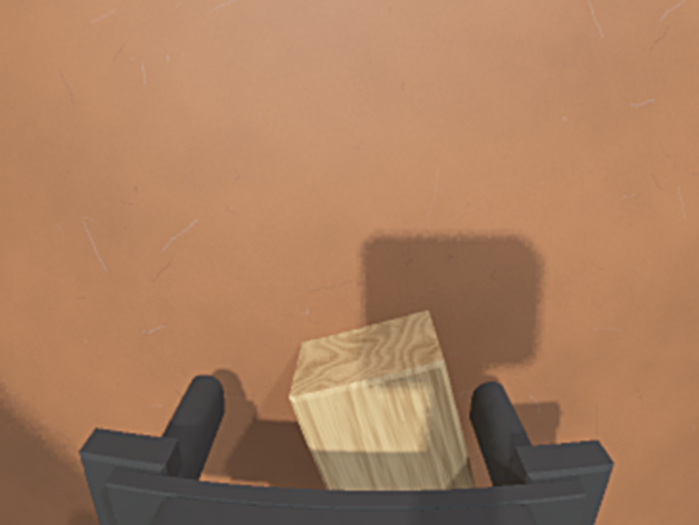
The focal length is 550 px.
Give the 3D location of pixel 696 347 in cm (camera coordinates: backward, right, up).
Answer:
(-16.4, 12.1, -3.3)

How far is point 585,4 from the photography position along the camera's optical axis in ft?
0.439

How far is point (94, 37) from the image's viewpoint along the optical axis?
0.140m

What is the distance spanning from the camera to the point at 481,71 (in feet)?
0.462

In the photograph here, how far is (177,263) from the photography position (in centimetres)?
15.9

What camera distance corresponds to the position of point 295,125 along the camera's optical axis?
14.6 centimetres

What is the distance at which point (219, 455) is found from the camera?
0.178m

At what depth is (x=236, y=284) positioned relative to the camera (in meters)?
0.160

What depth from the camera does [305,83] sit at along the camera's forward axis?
5.63 inches
